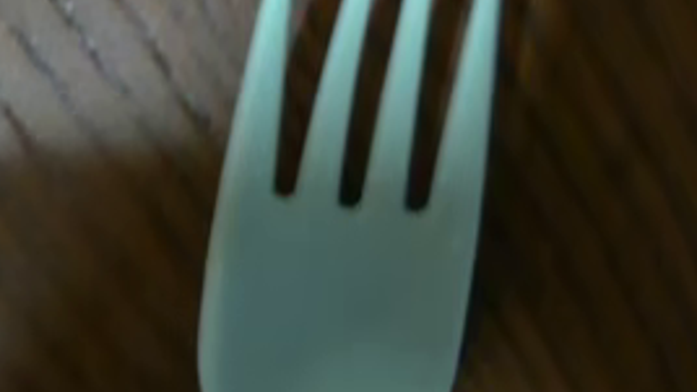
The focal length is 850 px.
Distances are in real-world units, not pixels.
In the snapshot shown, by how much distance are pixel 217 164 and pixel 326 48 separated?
1.5 cm

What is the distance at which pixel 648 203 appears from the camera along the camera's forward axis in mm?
84

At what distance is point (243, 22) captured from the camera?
79mm

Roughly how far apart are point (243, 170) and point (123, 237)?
0.050ft

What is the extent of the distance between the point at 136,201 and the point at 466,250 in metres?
0.033

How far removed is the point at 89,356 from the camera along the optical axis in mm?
88

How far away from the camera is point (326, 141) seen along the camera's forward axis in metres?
0.079

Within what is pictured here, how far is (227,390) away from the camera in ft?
0.274

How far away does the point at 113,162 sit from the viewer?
82 millimetres

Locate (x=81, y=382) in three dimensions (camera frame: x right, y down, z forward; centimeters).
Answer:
(-2.9, 2.0, 8.9)

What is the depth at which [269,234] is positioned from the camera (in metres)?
0.080

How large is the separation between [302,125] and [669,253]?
3.9 cm

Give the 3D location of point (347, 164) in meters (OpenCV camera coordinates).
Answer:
(0.000, -0.003, 0.080)

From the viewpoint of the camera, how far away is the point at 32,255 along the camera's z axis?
8.5 cm

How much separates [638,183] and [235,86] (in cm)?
4.0

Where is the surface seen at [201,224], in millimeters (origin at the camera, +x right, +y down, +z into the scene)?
(-15, 3, 84)

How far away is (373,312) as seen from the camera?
82mm

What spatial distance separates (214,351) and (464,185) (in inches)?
1.15
